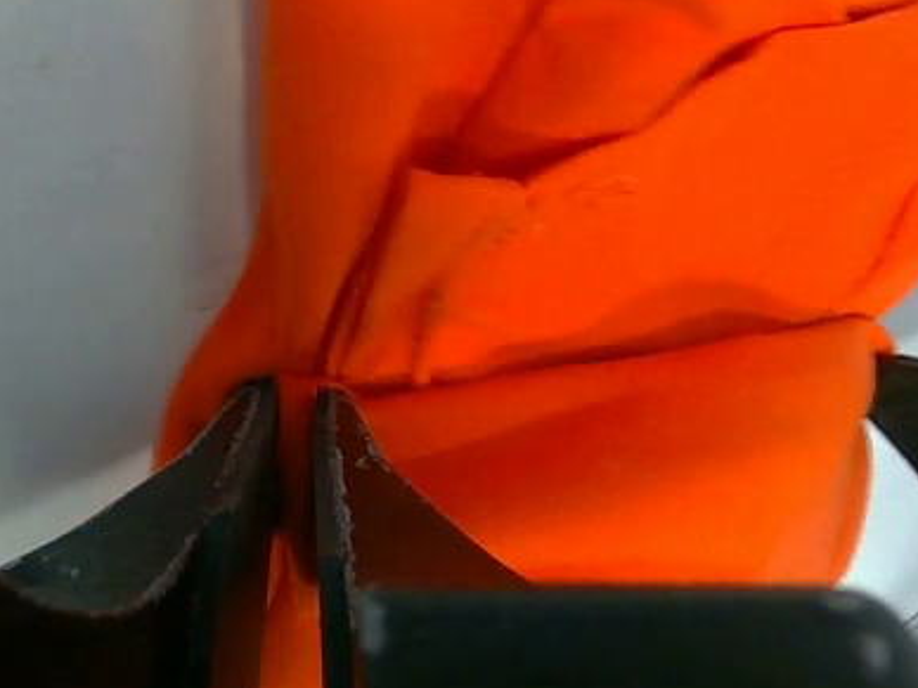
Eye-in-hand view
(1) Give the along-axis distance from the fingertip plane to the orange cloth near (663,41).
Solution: 5.3 centimetres
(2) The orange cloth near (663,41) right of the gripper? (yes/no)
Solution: yes
